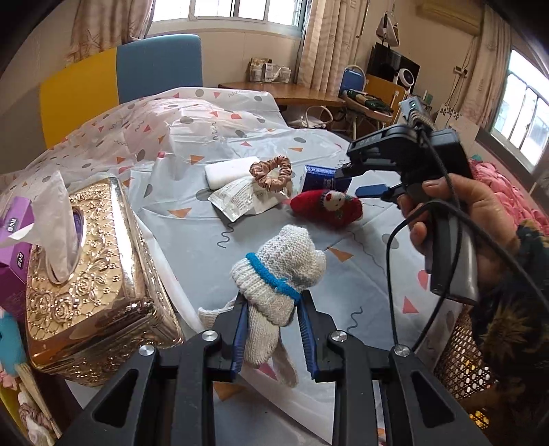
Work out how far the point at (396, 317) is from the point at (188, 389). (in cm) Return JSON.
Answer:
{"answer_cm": 23}
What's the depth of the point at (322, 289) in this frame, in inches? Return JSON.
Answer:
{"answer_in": 9}
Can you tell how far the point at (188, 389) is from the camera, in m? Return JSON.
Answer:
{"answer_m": 0.05}
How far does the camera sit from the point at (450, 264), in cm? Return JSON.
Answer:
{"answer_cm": 11}
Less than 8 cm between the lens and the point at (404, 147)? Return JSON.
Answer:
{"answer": false}
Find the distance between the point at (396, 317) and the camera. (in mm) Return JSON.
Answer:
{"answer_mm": 202}
